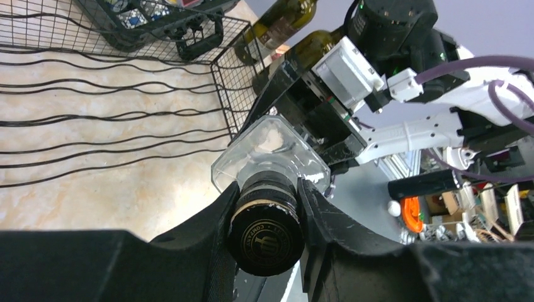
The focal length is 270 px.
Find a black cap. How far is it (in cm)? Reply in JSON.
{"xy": [266, 239], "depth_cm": 9.9}
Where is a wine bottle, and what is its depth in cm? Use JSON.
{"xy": [289, 14], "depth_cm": 53.1}
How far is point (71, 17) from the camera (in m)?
0.421
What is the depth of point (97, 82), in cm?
42.3
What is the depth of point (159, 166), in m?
0.450
